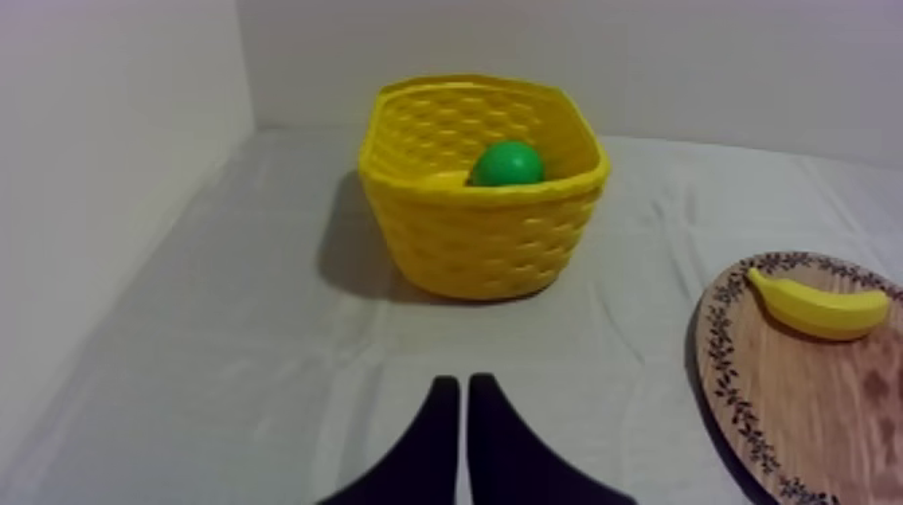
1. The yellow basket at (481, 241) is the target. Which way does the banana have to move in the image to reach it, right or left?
Left
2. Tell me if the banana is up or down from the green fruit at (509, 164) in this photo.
Down
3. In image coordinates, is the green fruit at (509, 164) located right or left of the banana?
Left
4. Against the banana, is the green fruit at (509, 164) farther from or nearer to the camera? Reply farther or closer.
Farther
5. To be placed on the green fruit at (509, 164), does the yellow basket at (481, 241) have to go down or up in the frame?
Up
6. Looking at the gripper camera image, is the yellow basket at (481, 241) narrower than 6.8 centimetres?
No
